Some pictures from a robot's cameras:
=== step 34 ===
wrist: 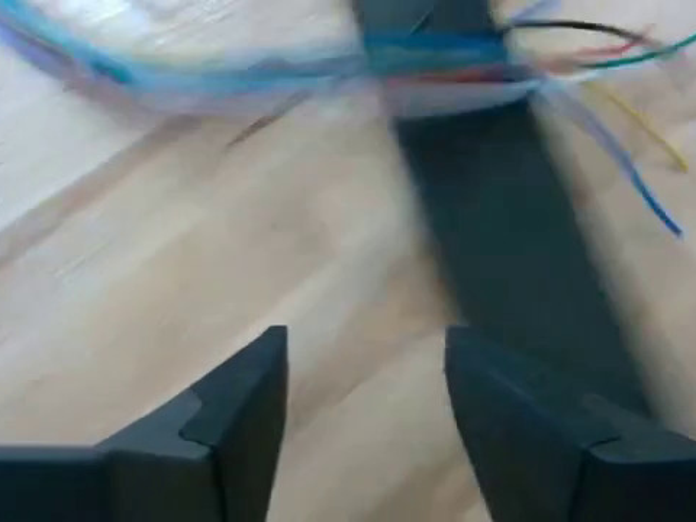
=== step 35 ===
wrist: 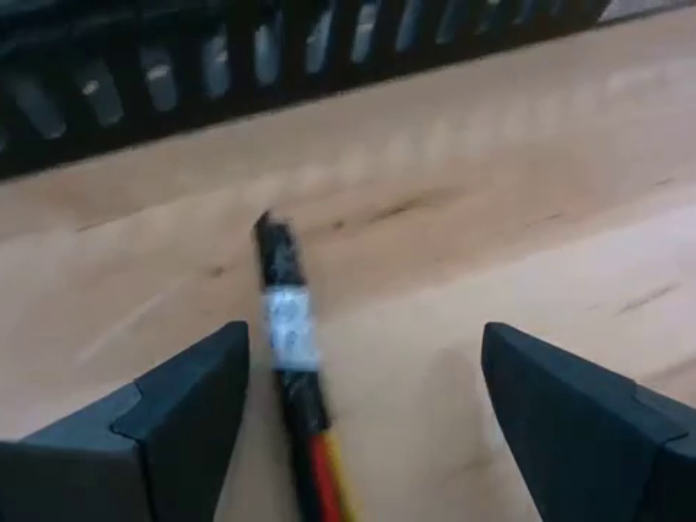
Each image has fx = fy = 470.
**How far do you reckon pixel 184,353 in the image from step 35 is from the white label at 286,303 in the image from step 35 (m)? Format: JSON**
{"estimate_m": 0.033}

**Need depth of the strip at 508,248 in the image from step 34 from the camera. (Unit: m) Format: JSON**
{"estimate_m": 0.184}

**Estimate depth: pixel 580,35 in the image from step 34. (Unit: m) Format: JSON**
{"estimate_m": 0.225}

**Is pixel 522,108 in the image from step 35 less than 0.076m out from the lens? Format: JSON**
{"estimate": false}

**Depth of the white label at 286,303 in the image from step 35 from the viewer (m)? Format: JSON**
{"estimate_m": 0.115}

